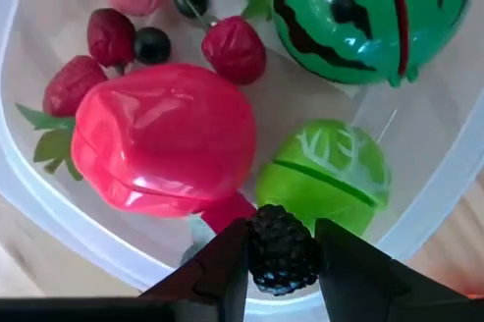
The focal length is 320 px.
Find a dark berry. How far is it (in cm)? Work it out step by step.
Pixel: (152, 43)
Endpoints: (134, 45), (170, 45)
Apparent size = 170 − 134 = 36 px
True size ≈ 1.4 cm
Distance = focal length × true size ÷ apparent size = 320 × 1.4 ÷ 36 = 12.4 cm
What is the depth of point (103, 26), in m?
0.121
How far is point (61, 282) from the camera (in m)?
0.172
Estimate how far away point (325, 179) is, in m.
0.111
